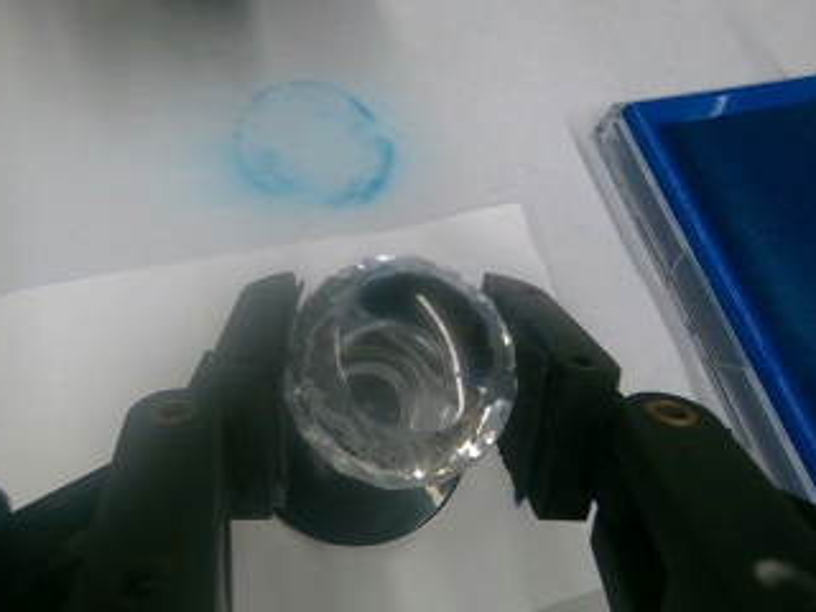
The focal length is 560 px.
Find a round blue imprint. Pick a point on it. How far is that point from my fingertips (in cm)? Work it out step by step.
Where the fingertips would meet: at (386, 338), depth ≈ 11.2 cm
Round blue imprint: at (312, 146), depth ≈ 16.8 cm
Forward = object depth - fingertip depth = 16.8 - 11.2 = 5.6 cm
Right of the fingertips ≈ -1.8 cm
Down from the fingertips ≈ -5.5 cm
Total distance = √(forward² + right² + down²) = √(5.6² + (-1.8)² + (-5.5)²) = 8.1 cm
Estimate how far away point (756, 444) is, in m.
0.148
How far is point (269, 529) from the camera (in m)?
0.128
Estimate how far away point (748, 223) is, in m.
0.161
